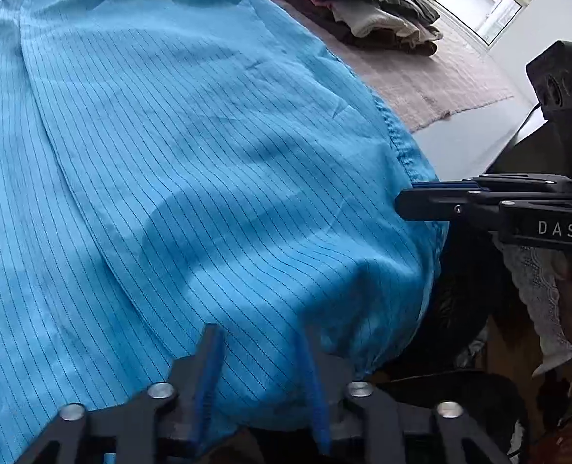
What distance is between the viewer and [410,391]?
525mm

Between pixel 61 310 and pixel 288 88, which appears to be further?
pixel 288 88

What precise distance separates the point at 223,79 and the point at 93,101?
8.9 cm

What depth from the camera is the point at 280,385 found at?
11.4 cm

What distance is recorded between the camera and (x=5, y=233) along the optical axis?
10.1 cm

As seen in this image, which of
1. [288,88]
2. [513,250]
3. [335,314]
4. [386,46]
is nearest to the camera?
[335,314]

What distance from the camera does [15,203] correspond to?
0.357 ft

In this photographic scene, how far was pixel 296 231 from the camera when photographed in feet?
0.518

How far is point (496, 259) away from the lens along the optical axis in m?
0.729

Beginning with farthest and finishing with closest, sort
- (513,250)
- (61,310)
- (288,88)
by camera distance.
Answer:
(513,250) → (288,88) → (61,310)

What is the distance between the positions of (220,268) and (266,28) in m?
0.243

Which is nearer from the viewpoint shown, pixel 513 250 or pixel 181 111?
pixel 181 111

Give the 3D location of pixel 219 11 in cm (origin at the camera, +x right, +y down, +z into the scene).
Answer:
(-6.1, -22.5, 23.9)

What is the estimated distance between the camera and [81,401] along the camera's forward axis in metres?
0.086

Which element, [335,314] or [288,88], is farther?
[288,88]

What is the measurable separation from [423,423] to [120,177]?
0.165 meters

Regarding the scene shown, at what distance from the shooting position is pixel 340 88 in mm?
223

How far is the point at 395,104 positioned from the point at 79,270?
296mm

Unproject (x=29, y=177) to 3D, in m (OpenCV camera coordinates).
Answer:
(-0.136, -0.033, 0.116)

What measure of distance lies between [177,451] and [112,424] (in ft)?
0.068

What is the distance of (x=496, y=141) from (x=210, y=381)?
48.1 cm

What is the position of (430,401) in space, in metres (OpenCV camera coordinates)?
(0.298, 0.332, 0.484)

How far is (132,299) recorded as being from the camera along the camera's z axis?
116 mm
